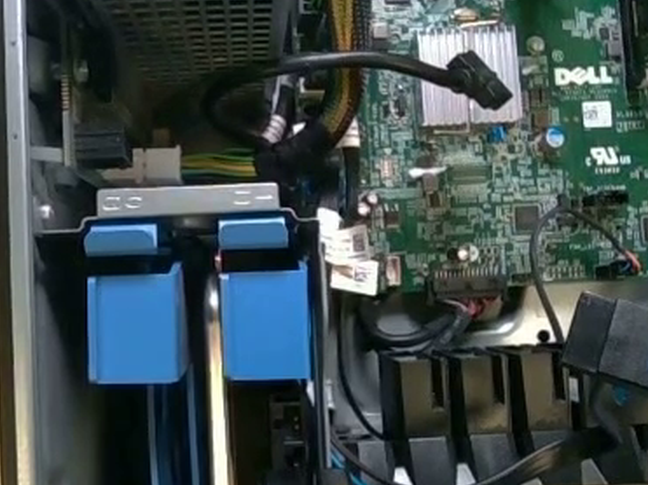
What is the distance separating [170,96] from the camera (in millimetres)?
258

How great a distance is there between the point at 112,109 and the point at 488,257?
0.183m

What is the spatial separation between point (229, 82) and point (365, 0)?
0.054 metres

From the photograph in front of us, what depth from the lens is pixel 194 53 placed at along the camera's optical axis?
214 millimetres

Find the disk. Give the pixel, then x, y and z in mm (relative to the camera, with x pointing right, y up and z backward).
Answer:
[268, 314], at (-14, -18, -167)

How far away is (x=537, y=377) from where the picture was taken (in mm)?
238

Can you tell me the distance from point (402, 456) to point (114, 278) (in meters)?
0.119

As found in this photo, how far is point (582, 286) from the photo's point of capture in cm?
33.5

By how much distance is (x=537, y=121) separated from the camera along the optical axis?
1.054 feet

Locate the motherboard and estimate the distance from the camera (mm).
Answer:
(535, 157), 320 mm

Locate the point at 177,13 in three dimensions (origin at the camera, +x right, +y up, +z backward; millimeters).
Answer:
(-40, 62, -183)

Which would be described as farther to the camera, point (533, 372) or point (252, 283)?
point (533, 372)

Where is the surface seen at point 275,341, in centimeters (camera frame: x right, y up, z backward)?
(-1.2, -2.4, -16.6)

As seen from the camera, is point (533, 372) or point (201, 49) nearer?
point (201, 49)

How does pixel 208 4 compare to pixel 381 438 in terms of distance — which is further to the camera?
pixel 381 438

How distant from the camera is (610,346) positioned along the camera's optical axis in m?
0.123

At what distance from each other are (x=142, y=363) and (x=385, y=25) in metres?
0.211

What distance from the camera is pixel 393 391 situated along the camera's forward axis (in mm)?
235

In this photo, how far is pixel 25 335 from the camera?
14.7cm
